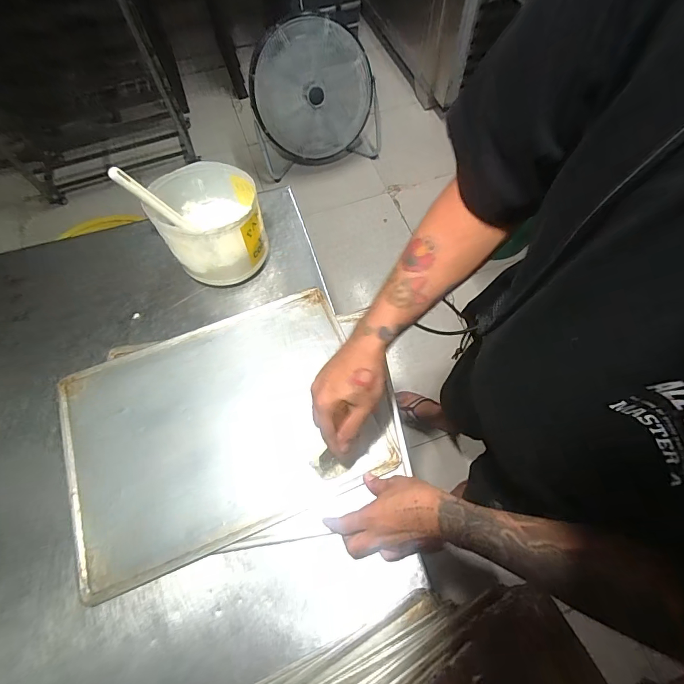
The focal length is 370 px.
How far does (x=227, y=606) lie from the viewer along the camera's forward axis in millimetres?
482

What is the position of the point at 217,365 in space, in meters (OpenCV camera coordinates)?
(-0.208, 0.039, 0.617)

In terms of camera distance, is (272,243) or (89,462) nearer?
(89,462)

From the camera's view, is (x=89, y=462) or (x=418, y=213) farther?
(x=418, y=213)

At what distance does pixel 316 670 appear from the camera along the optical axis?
424 millimetres

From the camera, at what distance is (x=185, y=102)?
2.046 metres

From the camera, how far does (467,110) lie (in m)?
0.341

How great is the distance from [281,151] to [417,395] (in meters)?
1.309

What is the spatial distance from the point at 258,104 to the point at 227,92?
0.745 m

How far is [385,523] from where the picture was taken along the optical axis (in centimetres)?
44.4

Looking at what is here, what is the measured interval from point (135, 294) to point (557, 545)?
0.719 meters

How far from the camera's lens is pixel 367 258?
5.482 feet

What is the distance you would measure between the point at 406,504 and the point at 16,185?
2303 mm

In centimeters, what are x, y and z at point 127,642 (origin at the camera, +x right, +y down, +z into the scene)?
(-26.7, 37.5, 46.1)

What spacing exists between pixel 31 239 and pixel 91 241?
1705 mm

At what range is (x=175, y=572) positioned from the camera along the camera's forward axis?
49.8 centimetres

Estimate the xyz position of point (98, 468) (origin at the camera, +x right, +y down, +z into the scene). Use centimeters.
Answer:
(-35.5, 18.4, 53.8)

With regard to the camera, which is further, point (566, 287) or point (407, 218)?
point (407, 218)

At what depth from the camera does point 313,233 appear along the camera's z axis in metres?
1.723

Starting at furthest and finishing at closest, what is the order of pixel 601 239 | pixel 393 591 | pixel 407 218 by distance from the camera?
pixel 407 218 → pixel 393 591 → pixel 601 239

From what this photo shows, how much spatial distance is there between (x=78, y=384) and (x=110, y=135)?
6.088 ft

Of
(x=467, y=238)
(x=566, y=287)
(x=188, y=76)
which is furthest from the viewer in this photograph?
(x=188, y=76)

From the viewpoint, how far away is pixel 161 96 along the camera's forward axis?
182.7cm
